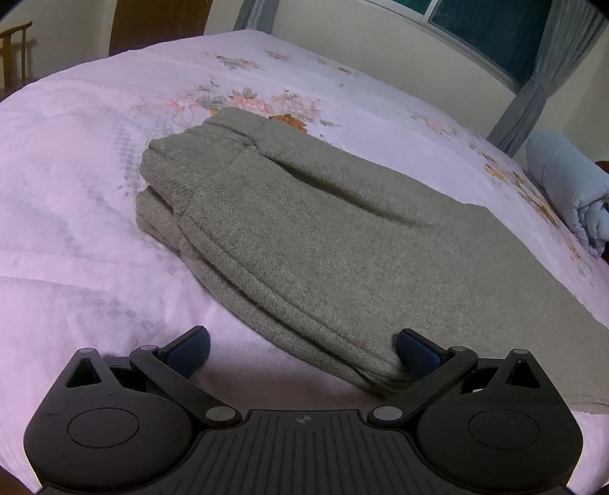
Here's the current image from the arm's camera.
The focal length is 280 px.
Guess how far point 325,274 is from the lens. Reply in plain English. Point 325,274 lies at roughly 5.8 inches from the camera.
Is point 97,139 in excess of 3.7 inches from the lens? yes
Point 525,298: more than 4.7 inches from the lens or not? yes
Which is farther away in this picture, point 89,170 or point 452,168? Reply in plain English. Measured from the camera, the farther of point 89,170 and point 452,168 is point 452,168.
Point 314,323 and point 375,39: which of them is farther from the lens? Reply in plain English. Of point 314,323 and point 375,39, the camera is farther from point 375,39.
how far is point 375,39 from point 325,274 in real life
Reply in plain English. The distance from point 325,274 to point 375,39 is 66.7 inches.
